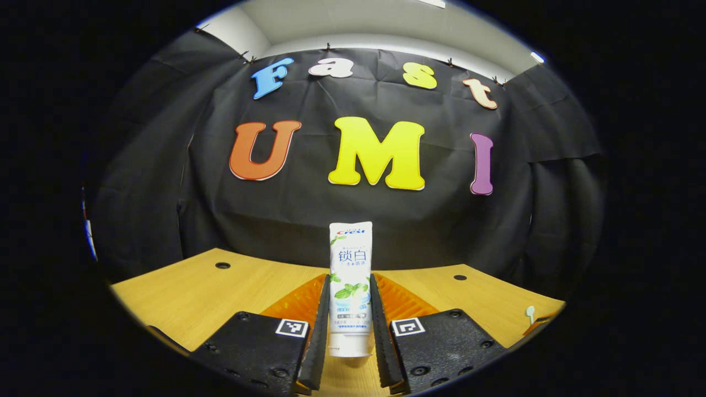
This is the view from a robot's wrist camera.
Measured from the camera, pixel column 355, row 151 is 23.0 inches away.
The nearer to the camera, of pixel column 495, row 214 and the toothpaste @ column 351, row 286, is the toothpaste @ column 351, row 286.
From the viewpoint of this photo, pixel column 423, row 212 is 22.9 inches away.
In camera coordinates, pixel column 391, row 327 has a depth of 2.5 inches.
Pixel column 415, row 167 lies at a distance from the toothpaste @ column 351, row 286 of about 22.4 inches.
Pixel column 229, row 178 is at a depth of 22.0 inches.
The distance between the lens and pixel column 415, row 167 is 23.2 inches.
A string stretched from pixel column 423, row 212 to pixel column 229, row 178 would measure 29.1 inches.
